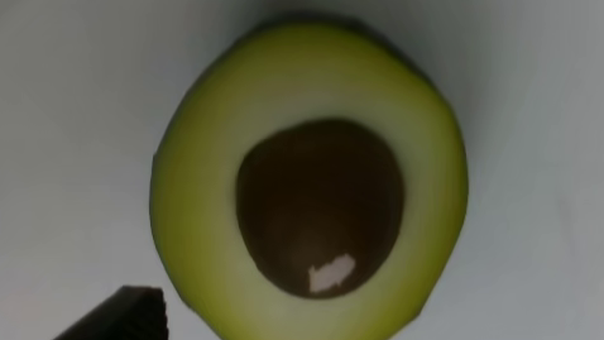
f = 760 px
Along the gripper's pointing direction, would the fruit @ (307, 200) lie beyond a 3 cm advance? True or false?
False
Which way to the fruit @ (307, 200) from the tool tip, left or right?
Left
